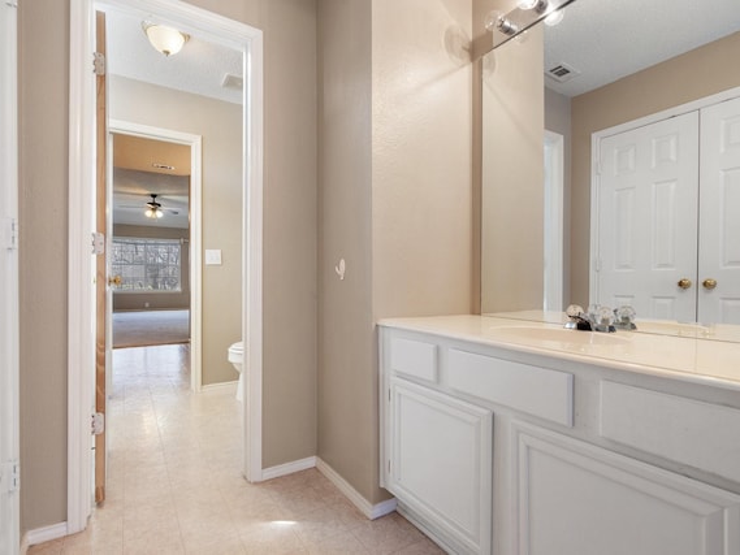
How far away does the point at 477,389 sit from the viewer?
3.87ft

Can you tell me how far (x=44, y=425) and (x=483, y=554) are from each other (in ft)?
5.28

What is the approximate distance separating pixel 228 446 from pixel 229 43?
2114mm

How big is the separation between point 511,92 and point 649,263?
96 centimetres

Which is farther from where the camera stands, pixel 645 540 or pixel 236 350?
pixel 236 350

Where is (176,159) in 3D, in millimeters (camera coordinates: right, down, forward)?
(-2326, -1419, 4651)

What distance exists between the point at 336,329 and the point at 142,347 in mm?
4271

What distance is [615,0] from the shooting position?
4.58ft

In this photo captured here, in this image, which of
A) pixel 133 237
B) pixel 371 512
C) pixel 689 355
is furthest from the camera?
pixel 133 237

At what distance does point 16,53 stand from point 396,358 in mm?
1707

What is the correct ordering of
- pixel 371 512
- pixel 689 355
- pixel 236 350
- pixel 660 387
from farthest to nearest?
pixel 236 350 → pixel 371 512 → pixel 689 355 → pixel 660 387

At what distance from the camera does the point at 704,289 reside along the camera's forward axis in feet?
3.95

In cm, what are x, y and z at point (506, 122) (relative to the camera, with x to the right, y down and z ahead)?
(63, -71, 181)

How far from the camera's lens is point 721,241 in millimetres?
1155

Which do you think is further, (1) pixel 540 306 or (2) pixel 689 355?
(1) pixel 540 306

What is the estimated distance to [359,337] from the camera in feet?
5.48

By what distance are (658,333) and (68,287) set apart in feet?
6.98

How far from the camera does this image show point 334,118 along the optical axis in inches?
72.9

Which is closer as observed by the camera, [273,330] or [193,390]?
[273,330]

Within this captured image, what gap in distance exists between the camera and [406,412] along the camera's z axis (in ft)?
4.79

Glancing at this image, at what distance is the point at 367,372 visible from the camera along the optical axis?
1620 millimetres

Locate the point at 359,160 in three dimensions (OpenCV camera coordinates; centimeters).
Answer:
(-5, -50, 166)

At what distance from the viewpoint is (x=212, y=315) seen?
3.23 meters
